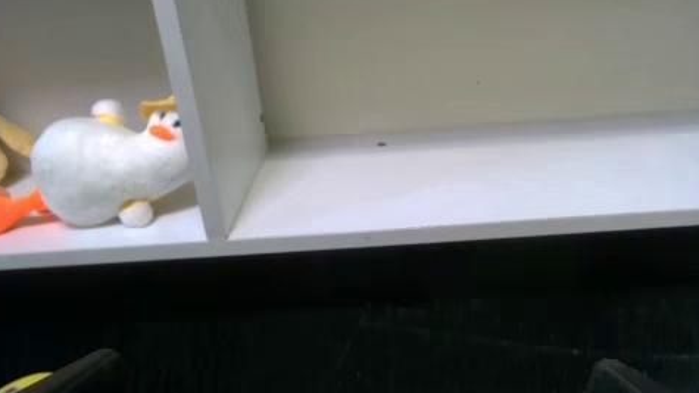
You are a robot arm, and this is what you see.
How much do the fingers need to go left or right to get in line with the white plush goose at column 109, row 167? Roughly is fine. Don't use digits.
Left: seven inches.

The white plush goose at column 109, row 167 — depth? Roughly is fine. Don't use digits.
Twelve inches.

